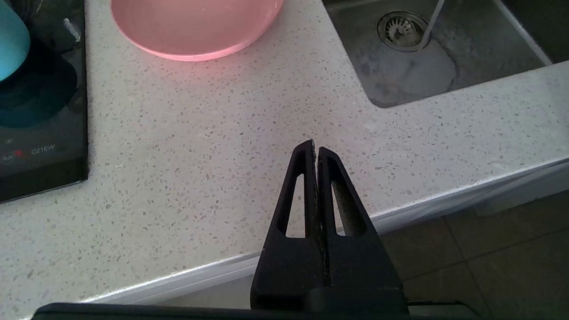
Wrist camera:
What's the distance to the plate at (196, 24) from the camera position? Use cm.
34.1 centimetres

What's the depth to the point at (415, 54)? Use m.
0.602 metres

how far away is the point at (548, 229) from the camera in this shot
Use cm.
108.2 centimetres

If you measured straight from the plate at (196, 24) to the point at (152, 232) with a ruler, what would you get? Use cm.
24.3 centimetres

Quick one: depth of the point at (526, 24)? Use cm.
59.3 centimetres

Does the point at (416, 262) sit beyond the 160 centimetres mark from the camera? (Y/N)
N

